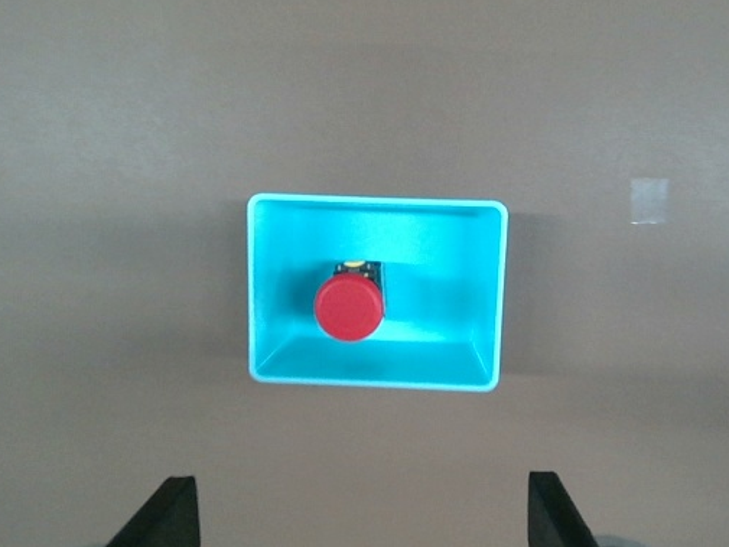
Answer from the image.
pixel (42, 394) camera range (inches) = 17
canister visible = NO.
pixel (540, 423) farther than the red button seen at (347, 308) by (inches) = 3
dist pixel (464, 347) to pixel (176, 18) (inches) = 11
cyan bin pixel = (377, 201)
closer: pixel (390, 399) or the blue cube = No blue cube in this image.
